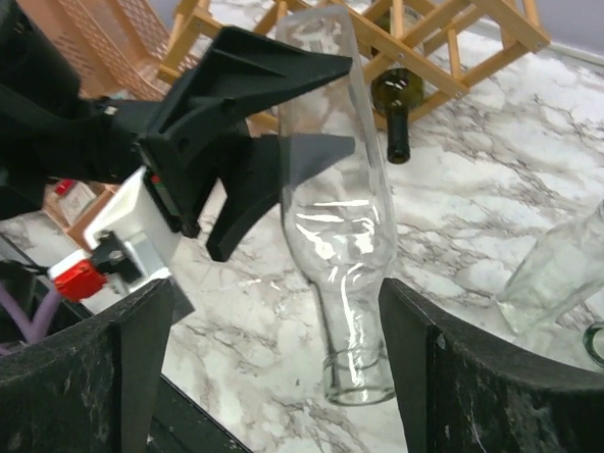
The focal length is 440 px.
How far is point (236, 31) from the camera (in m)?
0.253
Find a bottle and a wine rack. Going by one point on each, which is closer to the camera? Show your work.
Bottle: pixel (574, 261), depth ≈ 35.1 cm
Wine rack: pixel (445, 14), depth ≈ 47.6 cm
Depths: 35.1 < 47.6
Closer: bottle
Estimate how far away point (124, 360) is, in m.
0.107
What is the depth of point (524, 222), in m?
0.567
